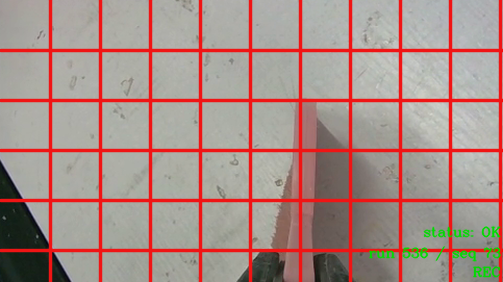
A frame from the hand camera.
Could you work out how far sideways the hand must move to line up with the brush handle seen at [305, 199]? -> 0.1 inches right.
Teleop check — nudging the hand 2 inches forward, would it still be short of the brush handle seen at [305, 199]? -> No.
